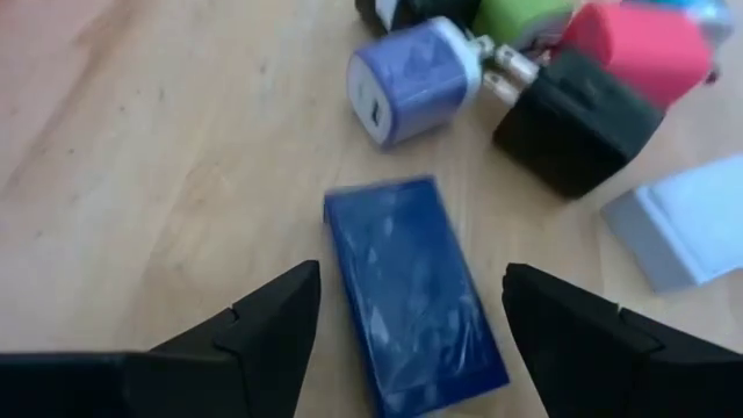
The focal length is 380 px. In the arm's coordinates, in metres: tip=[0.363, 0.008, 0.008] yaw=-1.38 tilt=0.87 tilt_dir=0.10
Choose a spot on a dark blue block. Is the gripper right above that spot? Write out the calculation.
Dark blue block: pixel (432, 355)
Spot straight below the gripper: (409, 276)
Gap right in the image: about 0.003 m
Gap up in the image: about -0.023 m
Image right, in the arm's axes = (cos(yaw), sin(yaw)) = (cos(-1.38), sin(-1.38)) = (0.190, -0.982)
Image up, in the arm's axes = (-sin(yaw), cos(yaw)) = (0.982, 0.190)
Move = gap right * image right + gap up * image up = 0.003 * (0.190, -0.982) + (-0.023) * (0.982, 0.190) = (-0.022, -0.007) m
Target = tip + move = (0.363, 0.008) + (-0.022, -0.007) = (0.341, 0.001) m
Distance to move = sqrt((-0.022)^2 + (-0.007)^2) = 0.023 m
Lined up (within 0.02 m)? 0.023 >= 0.02, so no
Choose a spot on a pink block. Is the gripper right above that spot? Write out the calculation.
Pink block: pixel (643, 40)
Spot straight below the gripper: (409, 276)
Gap right in the image: about 0.079 m
Gap up in the image: about 0.078 m
Image right, in the arm's axes = (cos(yaw), sin(yaw)) = (cos(-1.38), sin(-1.38)) = (0.190, -0.982)
Image up, in the arm's axes = (-sin(yaw), cos(yaw)) = (0.982, 0.190)
Move = gap right * image right + gap up * image up = 0.079 * (0.190, -0.982) + 0.078 * (0.982, 0.190) = (0.092, -0.063) m
Target = tip + move = (0.363, 0.008) + (0.092, -0.063) = (0.455, -0.055) m
Distance to move = sqrt(0.092^2 + (-0.063)^2) = 0.112 m
Lined up (within 0.02 m)? 0.112 >= 0.02, so no
